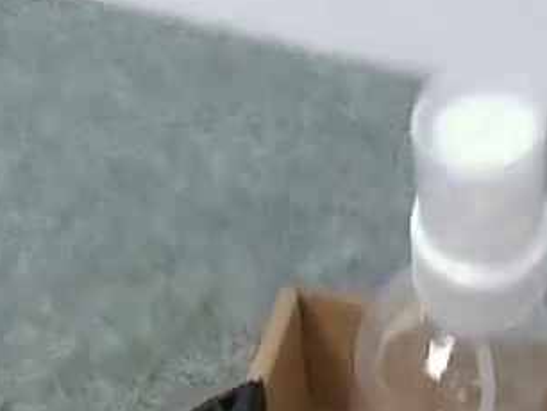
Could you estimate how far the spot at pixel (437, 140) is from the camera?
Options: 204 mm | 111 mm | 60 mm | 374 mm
111 mm
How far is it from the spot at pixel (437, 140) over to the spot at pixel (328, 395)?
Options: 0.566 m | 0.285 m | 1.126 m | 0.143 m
0.143 m
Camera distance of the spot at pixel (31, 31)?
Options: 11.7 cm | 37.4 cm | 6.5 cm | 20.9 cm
37.4 cm
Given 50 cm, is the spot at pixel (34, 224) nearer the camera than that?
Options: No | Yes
Yes
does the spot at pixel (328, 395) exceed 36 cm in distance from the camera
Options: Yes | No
No
